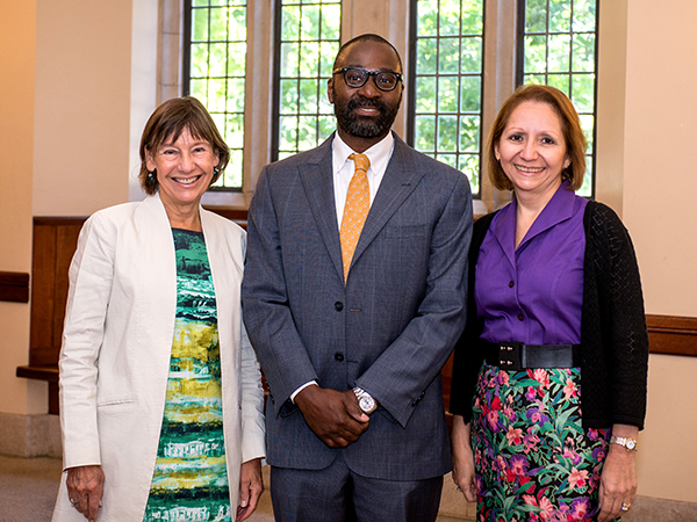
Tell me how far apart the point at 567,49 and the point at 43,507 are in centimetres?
447

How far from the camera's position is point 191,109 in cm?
203

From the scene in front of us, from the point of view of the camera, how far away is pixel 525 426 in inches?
71.5

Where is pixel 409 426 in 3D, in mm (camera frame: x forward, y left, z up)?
(1891, -161, -438)

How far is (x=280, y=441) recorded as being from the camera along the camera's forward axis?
1922 mm

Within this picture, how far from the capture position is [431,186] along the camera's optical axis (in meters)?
1.96

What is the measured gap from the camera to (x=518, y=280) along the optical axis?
1879mm

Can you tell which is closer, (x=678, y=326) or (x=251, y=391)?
(x=251, y=391)

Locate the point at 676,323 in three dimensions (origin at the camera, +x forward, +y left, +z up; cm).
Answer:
(344, -158, -30)

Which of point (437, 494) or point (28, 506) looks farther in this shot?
point (28, 506)

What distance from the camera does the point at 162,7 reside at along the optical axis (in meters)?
5.70

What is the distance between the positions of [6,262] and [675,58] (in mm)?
4157

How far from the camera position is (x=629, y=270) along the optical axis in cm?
180

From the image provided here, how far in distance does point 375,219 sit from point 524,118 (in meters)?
0.49

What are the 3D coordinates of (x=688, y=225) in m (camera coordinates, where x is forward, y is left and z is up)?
(3.45, -1.64, 0.17)

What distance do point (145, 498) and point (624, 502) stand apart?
1.21 m

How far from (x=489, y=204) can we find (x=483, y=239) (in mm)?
3339

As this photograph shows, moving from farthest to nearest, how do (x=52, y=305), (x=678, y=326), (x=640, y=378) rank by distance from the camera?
(x=52, y=305)
(x=678, y=326)
(x=640, y=378)

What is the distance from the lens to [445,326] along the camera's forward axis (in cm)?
186

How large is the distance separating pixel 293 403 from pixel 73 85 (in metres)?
3.76

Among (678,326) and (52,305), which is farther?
(52,305)

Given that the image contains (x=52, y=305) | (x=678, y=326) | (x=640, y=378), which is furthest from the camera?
(x=52, y=305)

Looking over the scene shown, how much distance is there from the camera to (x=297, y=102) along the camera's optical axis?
585 cm
